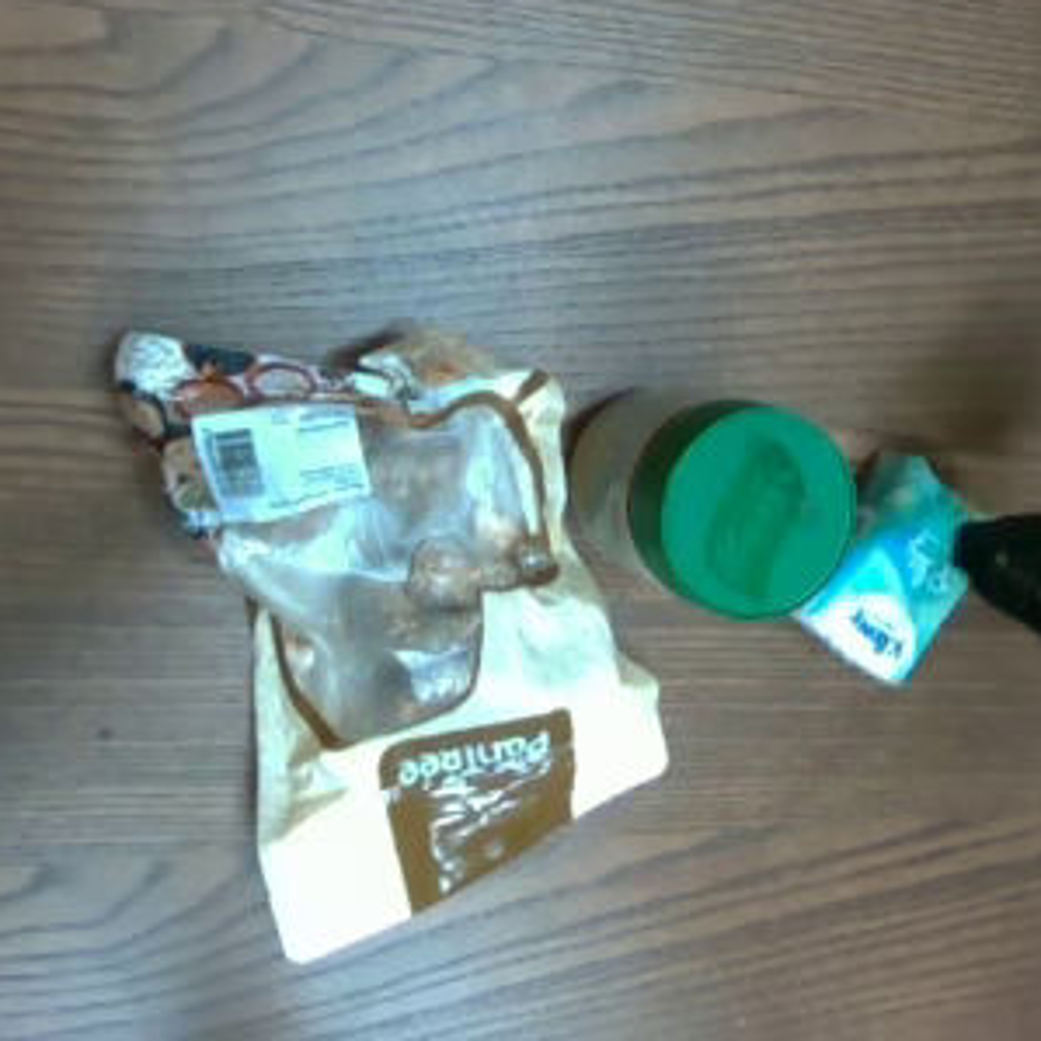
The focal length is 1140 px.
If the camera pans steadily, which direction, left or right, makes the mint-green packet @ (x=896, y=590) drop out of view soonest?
Left.
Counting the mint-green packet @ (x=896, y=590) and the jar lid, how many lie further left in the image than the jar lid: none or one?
None.
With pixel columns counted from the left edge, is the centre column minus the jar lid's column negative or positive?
Negative.
